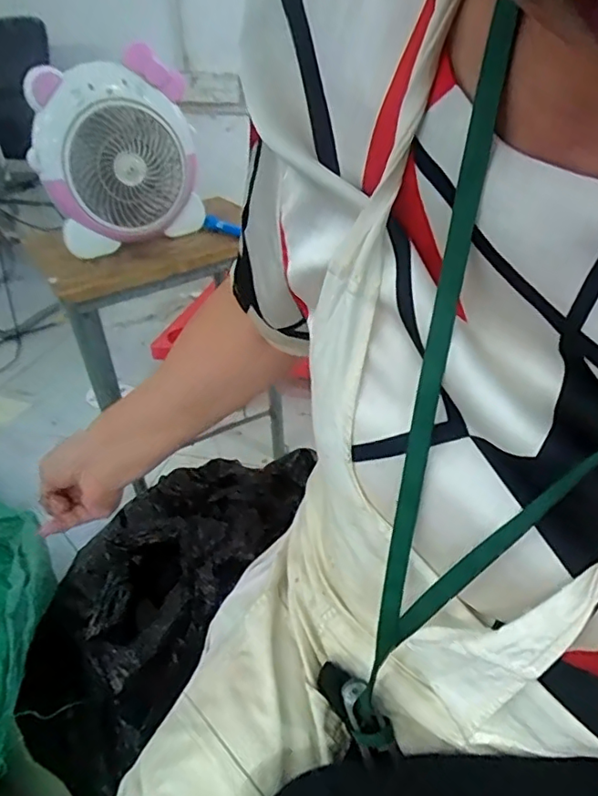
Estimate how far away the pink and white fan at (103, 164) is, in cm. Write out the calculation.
Opposite edges: (50, 65), (94, 259)
Real size ~ 32.0 cm
Size in the image = sqrt((94 - 50)**2 + (259 - 65)**2) = 199 px
Focal length ~ 560 px
Distance from the camera = focal length * real size / size in the image = 560 * 32.0 / 199 = 90.1 cm
